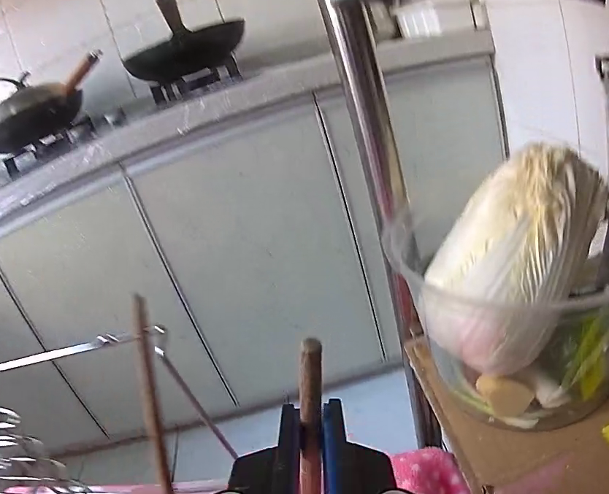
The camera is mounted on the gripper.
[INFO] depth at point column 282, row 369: 1075 millimeters
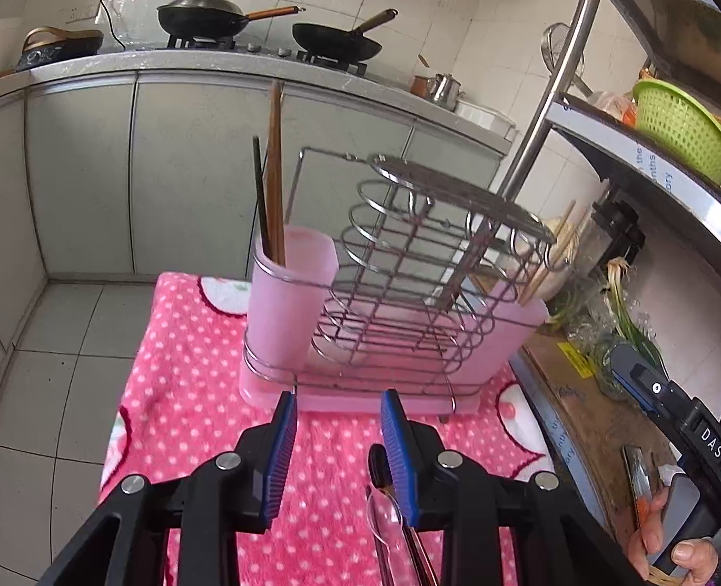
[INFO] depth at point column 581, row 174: 747 millimeters
